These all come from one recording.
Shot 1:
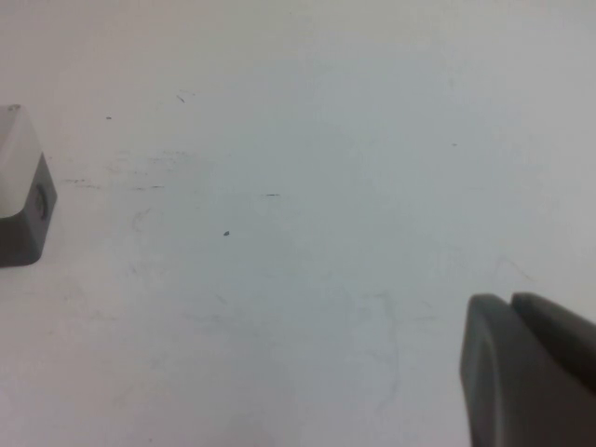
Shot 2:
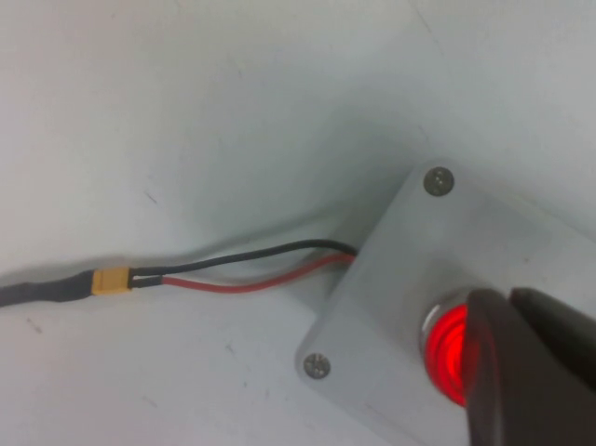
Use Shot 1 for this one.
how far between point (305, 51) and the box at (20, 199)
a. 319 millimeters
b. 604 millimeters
a
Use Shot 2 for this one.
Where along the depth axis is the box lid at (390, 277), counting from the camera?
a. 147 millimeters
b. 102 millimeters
a
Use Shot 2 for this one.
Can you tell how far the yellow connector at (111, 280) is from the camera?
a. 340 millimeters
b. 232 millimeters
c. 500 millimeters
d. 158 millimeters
b
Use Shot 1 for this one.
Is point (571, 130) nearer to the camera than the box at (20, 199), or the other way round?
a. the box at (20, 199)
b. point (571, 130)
a
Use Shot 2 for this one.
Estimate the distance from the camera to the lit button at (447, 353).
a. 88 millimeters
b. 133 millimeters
b
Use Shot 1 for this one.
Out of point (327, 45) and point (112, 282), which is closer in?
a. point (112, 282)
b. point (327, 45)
a
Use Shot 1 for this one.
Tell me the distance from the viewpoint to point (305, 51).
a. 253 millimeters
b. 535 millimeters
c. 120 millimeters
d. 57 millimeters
b
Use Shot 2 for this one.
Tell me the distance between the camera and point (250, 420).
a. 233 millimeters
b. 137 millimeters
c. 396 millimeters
a
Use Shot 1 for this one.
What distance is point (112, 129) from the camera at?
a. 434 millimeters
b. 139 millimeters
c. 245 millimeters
a
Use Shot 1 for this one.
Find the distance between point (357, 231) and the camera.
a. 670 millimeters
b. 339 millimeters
b
